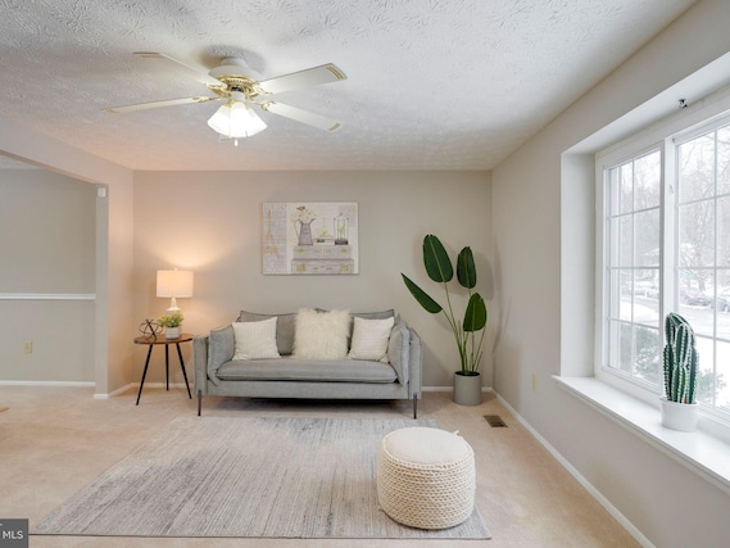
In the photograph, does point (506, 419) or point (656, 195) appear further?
point (506, 419)

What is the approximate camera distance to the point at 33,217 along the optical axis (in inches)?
174

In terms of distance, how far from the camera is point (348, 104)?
8.90 ft

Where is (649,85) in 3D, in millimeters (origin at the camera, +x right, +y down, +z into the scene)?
(1285, -854, 1954)

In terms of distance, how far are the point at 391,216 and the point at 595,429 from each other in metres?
2.74

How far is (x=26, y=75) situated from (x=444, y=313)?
12.5ft

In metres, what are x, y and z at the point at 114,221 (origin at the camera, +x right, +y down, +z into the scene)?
(-2.52, -0.53, 4.14)

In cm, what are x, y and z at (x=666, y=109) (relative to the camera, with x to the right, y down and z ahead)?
(144, -79, 208)

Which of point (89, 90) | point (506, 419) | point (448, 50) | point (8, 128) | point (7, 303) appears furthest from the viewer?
point (7, 303)

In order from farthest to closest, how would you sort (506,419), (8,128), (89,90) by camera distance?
1. (506,419)
2. (8,128)
3. (89,90)

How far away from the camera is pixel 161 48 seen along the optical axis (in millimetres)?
1999

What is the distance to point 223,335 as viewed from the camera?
12.2 ft

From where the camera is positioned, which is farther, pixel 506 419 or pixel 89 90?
pixel 506 419

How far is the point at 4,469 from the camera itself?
2553 millimetres

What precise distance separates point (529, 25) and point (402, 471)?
2.11 metres

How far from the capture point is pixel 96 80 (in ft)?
7.65

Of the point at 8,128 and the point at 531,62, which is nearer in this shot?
the point at 531,62

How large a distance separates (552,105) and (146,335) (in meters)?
4.08

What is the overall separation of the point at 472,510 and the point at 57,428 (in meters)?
3.18

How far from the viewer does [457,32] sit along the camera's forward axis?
1.89 metres

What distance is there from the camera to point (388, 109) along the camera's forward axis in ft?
9.17

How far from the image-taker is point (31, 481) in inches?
94.9

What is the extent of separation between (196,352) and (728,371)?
11.3 ft
